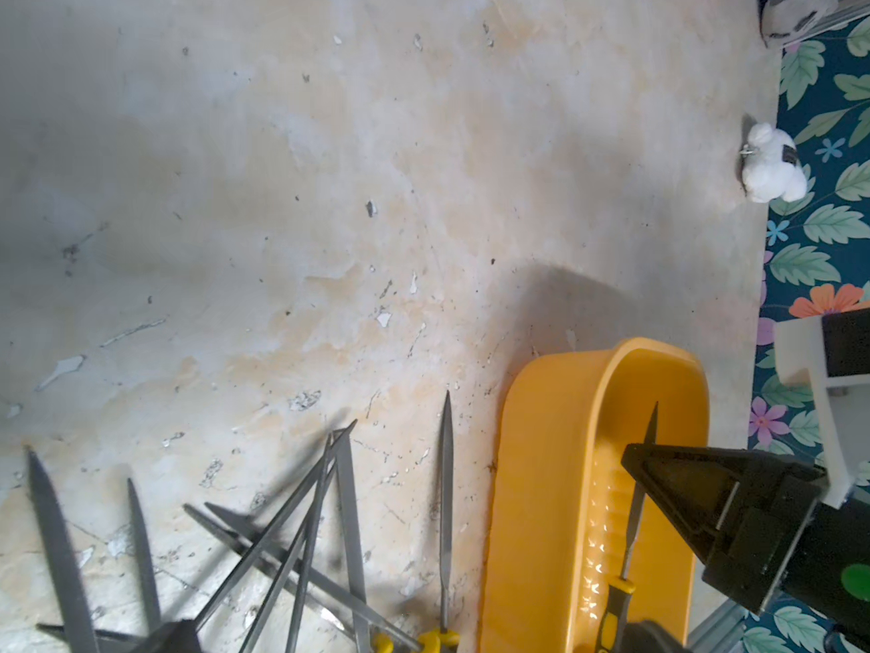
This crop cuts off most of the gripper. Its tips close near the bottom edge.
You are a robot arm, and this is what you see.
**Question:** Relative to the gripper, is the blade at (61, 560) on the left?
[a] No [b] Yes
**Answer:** b

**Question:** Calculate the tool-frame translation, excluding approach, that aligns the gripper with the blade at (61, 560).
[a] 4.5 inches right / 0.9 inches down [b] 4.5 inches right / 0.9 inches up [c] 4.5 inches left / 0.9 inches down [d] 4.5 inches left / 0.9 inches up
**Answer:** c

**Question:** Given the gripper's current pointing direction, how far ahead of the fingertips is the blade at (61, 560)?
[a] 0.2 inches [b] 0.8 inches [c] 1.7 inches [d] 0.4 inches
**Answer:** c

